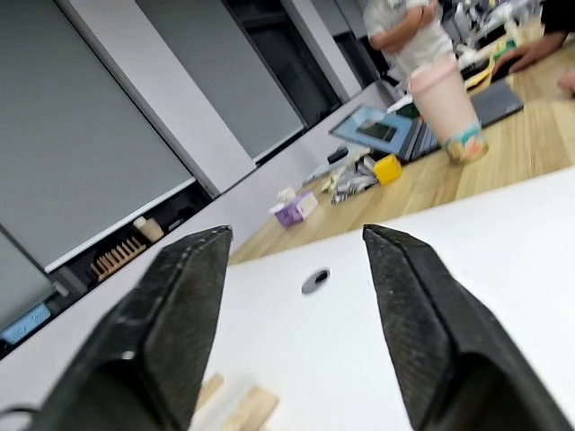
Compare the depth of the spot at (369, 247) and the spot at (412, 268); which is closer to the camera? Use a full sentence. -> Checking the spot at (369, 247) against the spot at (412, 268), the one with less depth is the spot at (412, 268).
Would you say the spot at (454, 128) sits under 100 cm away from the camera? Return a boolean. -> true
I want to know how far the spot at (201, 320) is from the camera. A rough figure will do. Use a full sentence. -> The distance between the camera and the spot at (201, 320) comes out to 7 cm.
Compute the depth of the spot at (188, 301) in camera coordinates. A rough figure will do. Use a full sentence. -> Measured from the camera, the spot at (188, 301) is 7 cm away.
